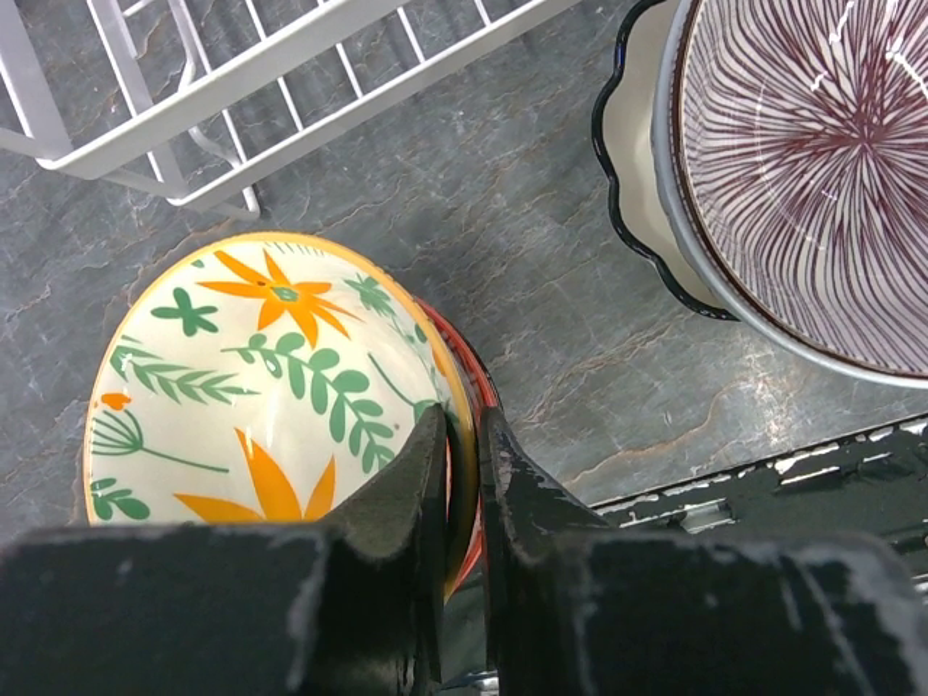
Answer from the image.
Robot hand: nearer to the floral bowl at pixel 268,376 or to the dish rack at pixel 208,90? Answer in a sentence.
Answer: The answer is the floral bowl.
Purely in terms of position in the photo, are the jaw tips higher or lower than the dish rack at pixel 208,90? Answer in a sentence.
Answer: The jaw tips are lower in the photo.
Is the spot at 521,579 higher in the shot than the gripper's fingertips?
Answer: No.
